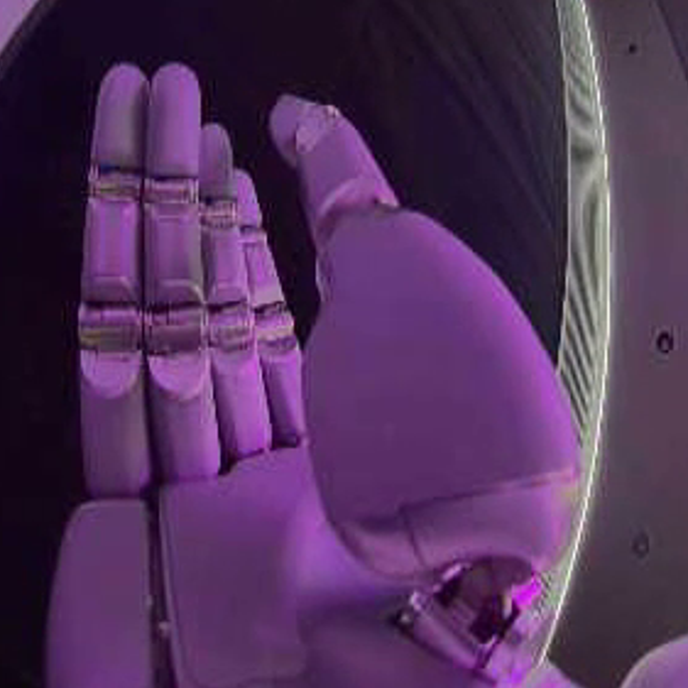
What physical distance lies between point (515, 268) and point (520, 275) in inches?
1.54

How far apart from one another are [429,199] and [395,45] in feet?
1.17

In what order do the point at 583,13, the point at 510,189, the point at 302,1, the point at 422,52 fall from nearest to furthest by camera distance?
the point at 302,1 < the point at 422,52 < the point at 510,189 < the point at 583,13

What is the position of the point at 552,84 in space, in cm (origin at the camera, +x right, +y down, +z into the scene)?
(114.2, -103.0, 130.1)

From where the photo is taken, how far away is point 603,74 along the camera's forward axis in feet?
4.35

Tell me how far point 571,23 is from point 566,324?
5.565 feet

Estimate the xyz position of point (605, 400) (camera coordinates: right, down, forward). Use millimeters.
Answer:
(1176, 267, 1241)

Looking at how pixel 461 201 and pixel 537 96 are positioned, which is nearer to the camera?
pixel 461 201

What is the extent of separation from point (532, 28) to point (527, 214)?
92.4cm

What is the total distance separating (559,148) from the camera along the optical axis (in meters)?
1.32

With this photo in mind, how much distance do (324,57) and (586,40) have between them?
208.3 cm

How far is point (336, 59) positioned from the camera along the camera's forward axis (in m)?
0.63

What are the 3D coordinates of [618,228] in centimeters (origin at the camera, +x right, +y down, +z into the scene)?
(139.1, -37.6, 128.1)

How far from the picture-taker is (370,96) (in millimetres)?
693

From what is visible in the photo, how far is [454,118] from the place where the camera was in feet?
2.82

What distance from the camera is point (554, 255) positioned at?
1271 mm

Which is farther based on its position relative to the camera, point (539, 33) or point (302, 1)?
point (539, 33)

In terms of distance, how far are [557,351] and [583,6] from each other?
1991 millimetres

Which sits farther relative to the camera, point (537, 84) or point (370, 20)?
point (537, 84)

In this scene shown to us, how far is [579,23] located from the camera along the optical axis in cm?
141.1

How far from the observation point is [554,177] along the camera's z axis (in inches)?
50.11

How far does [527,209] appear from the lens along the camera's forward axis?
3.668ft

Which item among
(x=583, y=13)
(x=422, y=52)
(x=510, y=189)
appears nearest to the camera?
(x=422, y=52)
